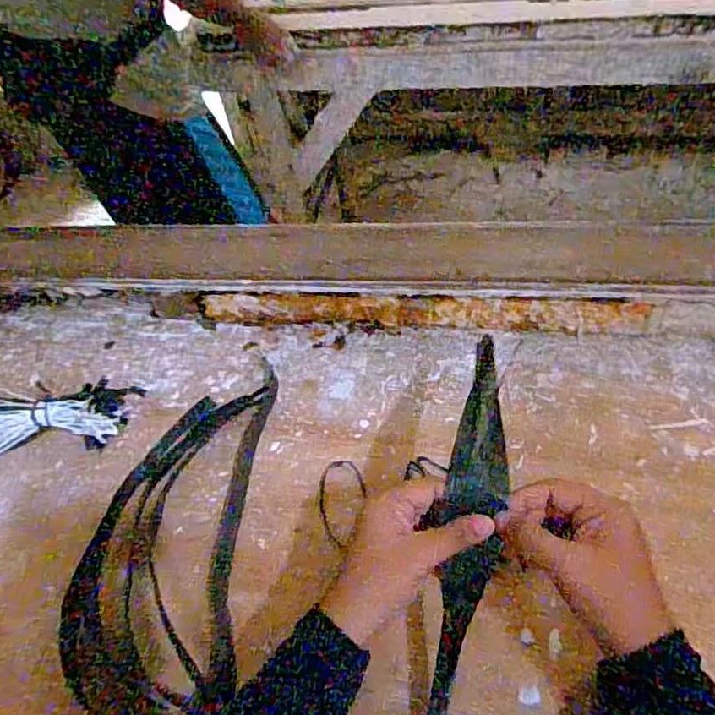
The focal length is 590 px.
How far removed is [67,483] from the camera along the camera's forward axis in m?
0.559

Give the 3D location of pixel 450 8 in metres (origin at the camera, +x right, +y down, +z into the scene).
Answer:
(0.212, -0.789, 1.348)

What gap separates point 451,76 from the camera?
4.527 feet

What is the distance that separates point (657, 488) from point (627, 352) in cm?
15.5

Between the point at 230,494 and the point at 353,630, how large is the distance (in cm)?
17.2

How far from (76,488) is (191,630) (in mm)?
202

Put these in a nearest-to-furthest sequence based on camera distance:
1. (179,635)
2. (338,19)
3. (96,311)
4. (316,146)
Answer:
(179,635), (96,311), (338,19), (316,146)

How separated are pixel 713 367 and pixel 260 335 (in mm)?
465

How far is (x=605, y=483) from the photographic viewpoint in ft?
1.577

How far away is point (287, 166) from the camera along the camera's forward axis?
60.41 inches

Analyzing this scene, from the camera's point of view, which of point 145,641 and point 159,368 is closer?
point 145,641

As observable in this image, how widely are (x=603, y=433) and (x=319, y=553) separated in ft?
0.881

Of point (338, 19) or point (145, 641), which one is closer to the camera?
point (145, 641)

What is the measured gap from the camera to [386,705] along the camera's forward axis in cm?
37.7

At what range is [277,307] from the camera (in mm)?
661

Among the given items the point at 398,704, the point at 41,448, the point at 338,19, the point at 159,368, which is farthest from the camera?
the point at 338,19

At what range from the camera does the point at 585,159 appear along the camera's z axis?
0.825 meters

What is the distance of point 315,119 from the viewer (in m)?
1.482

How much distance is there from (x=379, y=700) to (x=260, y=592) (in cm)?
12.1

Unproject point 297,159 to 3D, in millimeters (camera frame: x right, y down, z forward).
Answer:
(-151, -506, 1530)

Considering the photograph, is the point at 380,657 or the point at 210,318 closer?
the point at 380,657

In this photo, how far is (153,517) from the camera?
509mm

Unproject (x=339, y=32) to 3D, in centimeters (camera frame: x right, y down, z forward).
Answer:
(-3.9, -72.7, 134.3)
